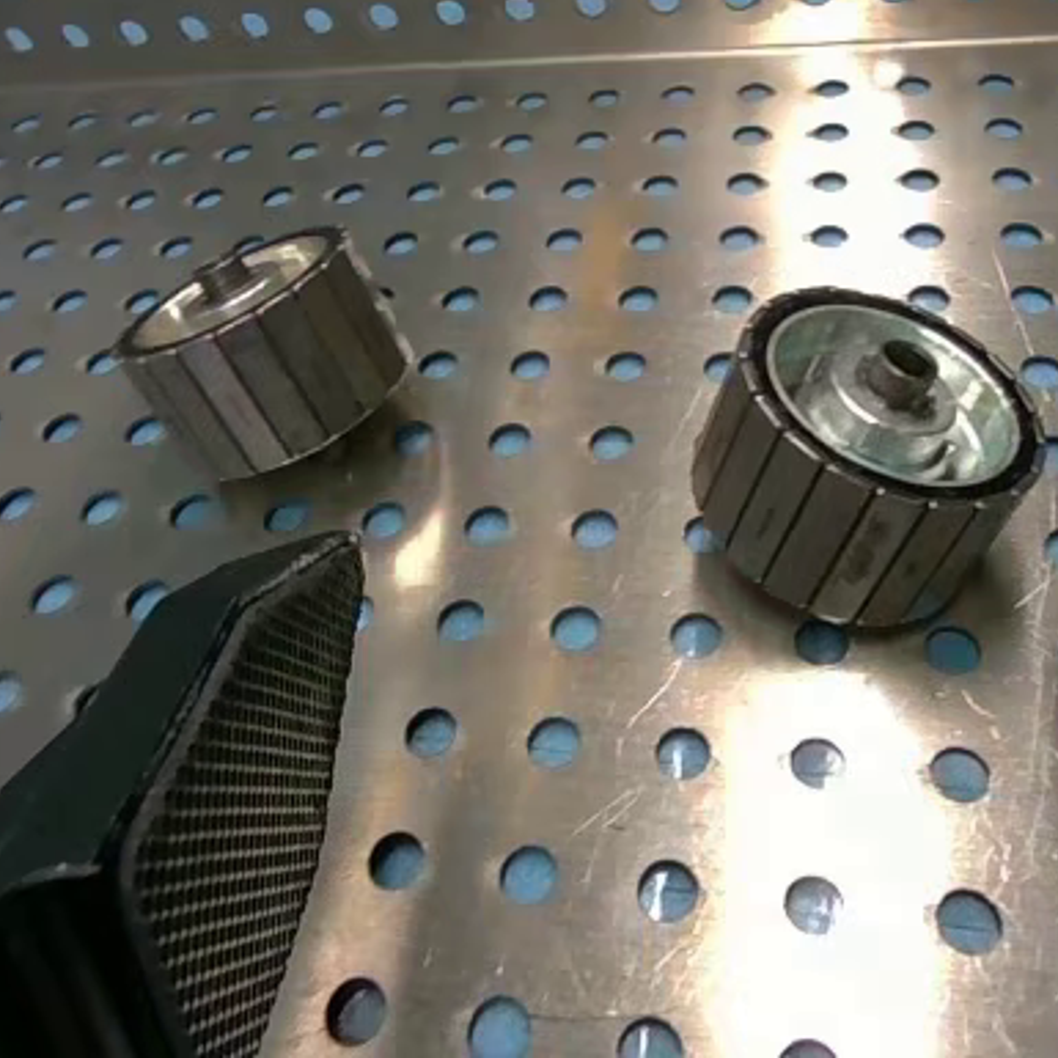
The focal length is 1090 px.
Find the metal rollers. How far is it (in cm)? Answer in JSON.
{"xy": [869, 454], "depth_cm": 11.8}
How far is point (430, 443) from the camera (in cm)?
15.9
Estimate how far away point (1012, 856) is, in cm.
11.2
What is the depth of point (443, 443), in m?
0.16
